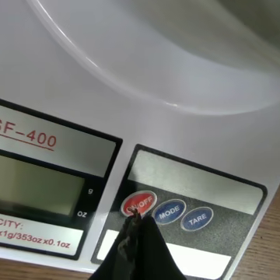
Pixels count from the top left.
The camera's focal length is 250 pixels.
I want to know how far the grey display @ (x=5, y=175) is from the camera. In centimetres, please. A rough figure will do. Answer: Depth: 9 cm.
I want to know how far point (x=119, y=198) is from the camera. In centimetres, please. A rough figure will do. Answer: Depth: 10 cm.
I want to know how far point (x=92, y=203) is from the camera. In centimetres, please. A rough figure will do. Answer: Depth: 10 cm.
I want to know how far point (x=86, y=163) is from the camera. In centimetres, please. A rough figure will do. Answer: Depth: 10 cm.
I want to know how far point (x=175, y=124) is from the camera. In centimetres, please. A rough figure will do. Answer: Depth: 10 cm.
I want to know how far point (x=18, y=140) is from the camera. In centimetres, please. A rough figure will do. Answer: Depth: 9 cm.
